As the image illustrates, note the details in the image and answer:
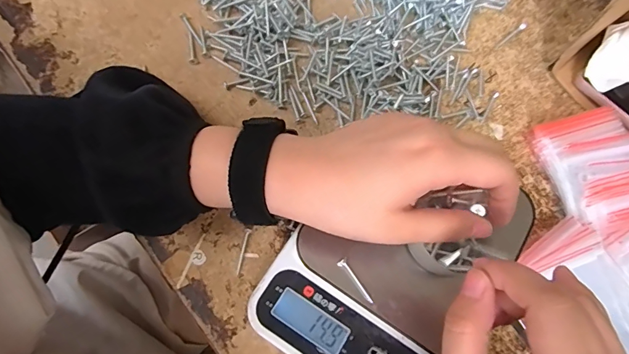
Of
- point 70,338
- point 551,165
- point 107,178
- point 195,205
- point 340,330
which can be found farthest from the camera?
point 70,338

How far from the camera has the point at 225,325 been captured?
0.28 metres

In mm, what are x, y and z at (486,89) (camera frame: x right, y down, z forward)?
(159, -81, 368)

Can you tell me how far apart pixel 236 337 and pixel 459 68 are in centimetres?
29.6

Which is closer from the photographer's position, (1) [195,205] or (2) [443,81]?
(1) [195,205]

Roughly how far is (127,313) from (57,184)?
0.21m

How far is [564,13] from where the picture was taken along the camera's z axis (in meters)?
0.41

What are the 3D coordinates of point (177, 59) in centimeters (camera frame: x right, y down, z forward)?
(-11.7, -10.1, 34.2)

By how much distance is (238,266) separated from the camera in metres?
0.29

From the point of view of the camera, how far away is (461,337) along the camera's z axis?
17.3 centimetres

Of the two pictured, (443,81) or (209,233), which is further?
(443,81)

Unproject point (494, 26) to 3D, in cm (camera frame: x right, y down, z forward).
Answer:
(17.6, -14.8, 39.0)

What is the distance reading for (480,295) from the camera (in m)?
0.18

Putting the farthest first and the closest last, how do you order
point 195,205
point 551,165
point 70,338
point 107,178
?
point 70,338 > point 551,165 > point 195,205 > point 107,178

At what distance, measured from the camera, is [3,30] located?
335 mm

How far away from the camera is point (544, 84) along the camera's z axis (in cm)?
37.6

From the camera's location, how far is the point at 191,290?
0.943 ft

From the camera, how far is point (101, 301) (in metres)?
0.40

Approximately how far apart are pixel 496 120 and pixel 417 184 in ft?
0.66

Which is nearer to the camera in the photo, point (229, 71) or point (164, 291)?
point (229, 71)

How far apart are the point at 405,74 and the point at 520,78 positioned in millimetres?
116

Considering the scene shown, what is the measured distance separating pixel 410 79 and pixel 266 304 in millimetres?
225

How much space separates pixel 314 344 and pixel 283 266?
0.06 m
